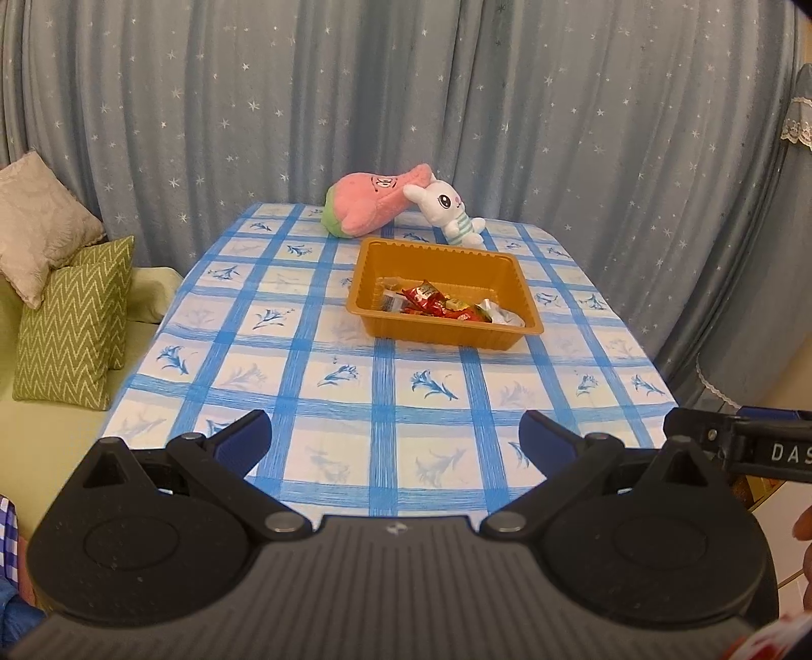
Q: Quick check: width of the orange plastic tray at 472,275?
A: Roughly 270mm
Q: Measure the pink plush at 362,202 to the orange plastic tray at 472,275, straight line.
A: Roughly 260mm
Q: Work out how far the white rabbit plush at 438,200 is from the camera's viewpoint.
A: Roughly 712mm
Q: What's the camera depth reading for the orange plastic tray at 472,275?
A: Roughly 656mm
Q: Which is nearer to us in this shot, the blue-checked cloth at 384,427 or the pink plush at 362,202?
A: The blue-checked cloth
